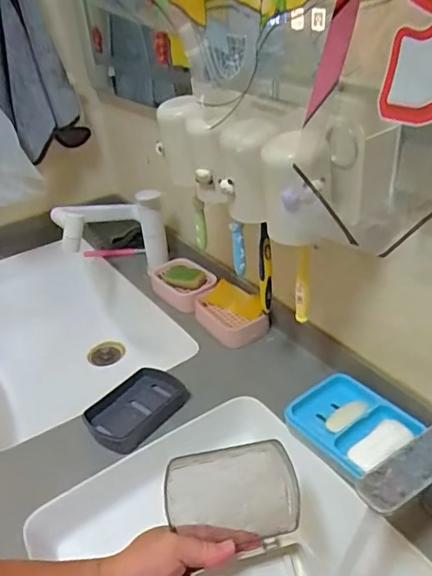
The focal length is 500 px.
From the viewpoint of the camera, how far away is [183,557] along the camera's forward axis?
0.441m

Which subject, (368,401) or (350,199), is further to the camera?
(368,401)

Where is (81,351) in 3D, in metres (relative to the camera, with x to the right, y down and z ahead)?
(-0.289, 0.138, 1.065)

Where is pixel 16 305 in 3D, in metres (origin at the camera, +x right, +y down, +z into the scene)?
(-0.434, 0.039, 1.080)

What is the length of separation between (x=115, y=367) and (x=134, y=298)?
0.154 m

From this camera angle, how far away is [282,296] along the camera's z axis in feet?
2.735

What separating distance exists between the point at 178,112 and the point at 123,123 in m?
0.450

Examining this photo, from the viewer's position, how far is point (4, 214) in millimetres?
1117

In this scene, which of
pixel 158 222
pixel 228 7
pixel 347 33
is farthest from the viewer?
pixel 158 222

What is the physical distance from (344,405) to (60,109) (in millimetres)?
851

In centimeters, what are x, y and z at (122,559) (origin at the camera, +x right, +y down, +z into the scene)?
(-8.5, 24.4, 44.2)

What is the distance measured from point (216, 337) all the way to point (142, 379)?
15.7cm

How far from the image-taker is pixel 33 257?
3.607ft

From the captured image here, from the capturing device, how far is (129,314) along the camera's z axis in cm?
107.3

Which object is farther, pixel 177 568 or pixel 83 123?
pixel 83 123

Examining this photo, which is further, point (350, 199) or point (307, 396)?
point (307, 396)

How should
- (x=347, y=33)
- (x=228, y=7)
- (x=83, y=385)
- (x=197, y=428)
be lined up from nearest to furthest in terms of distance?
(x=347, y=33) → (x=228, y=7) → (x=197, y=428) → (x=83, y=385)

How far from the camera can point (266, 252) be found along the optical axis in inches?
24.55

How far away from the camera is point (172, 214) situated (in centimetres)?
105.1

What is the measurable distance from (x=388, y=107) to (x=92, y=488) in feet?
1.757

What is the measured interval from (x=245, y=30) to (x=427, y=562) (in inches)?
24.09

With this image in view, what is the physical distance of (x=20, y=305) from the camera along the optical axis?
3.551 ft

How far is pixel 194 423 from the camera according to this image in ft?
2.246
